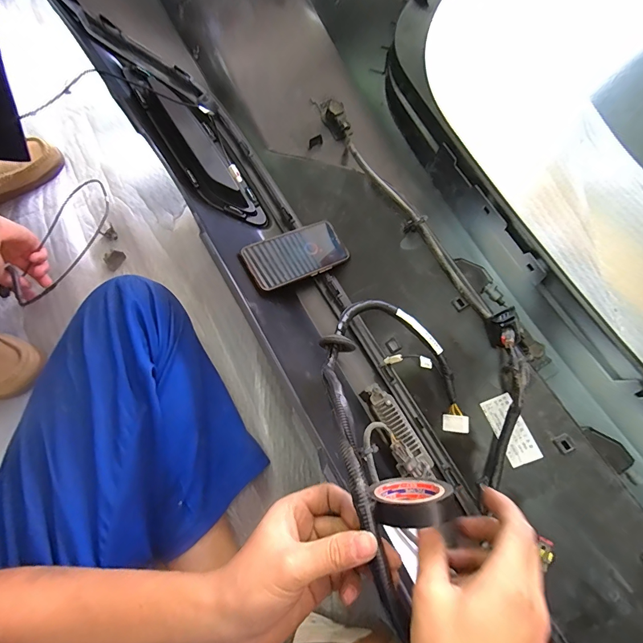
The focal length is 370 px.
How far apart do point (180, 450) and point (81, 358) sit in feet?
0.497

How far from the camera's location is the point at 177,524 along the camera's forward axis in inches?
16.30

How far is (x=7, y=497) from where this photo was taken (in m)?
0.375

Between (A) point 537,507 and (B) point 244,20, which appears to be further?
(B) point 244,20

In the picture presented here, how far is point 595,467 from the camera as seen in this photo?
1.514ft

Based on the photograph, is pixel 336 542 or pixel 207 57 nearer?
pixel 336 542

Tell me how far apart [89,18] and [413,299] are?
65.6 centimetres

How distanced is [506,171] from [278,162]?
1.263ft

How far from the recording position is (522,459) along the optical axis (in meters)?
0.490

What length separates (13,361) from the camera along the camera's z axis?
50.7cm

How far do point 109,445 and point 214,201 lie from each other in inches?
14.61

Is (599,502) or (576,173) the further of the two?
(576,173)

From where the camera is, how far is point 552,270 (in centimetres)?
50.7

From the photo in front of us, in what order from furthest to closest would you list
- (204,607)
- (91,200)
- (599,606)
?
(91,200) > (599,606) > (204,607)

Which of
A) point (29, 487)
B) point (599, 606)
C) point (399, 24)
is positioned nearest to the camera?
point (29, 487)

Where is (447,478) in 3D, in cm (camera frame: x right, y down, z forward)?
(16.9, 21.0, 49.2)

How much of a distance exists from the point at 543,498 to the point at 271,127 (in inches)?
27.36

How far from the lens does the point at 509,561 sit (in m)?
0.232

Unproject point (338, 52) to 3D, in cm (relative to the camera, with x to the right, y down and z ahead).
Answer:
(3.0, -48.4, 66.1)

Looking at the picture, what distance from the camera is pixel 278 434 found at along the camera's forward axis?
0.508m

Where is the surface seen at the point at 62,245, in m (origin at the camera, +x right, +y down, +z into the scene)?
(-0.413, -0.122, 0.586)

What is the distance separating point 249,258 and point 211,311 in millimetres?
120

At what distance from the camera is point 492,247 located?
1.831 feet
